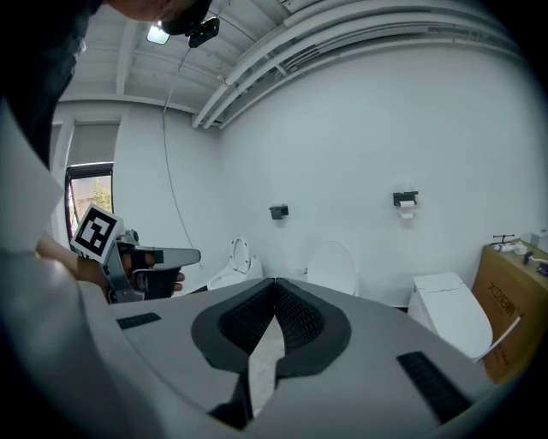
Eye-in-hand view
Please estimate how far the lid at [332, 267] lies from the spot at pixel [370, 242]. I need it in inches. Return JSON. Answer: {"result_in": 16.3}
